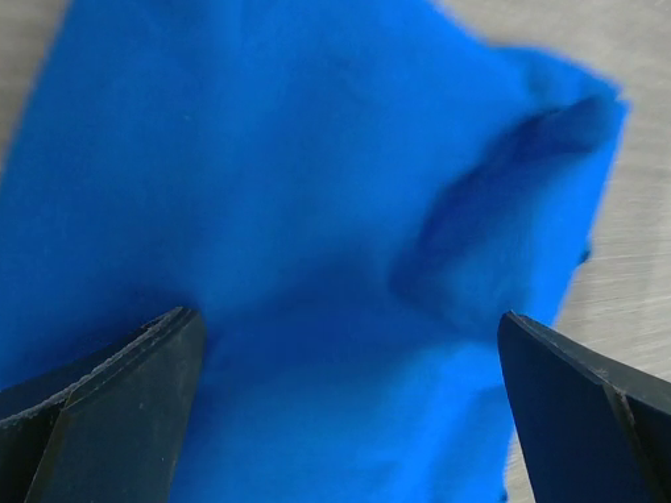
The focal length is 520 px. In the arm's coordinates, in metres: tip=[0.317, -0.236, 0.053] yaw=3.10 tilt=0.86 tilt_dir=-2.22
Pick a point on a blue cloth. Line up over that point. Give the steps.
Blue cloth: at (264, 140)
Going straight down, the gripper lands at: (314, 306)
Error right in the image ≈ -0.015 m
Error up in the image ≈ 0.051 m
Image right, in the arm's axes = (cos(yaw), sin(yaw)) = (cos(3.10), sin(3.10)) = (-0.999, 0.042)
Image up, in the arm's axes = (-sin(yaw), cos(yaw)) = (-0.042, -0.999)
Move = error right × image right + error up × image up = -0.015 × (-0.999, 0.042) + 0.051 × (-0.042, -0.999) = (0.013, -0.052) m
New position = tip + move = (0.317, -0.236) + (0.013, -0.052) = (0.330, -0.288) m
Length of the move = √(0.013² + (-0.052)²) = 0.054 m
Lined up already (within 0.02 m)? 0.054 ≥ 0.02, so no
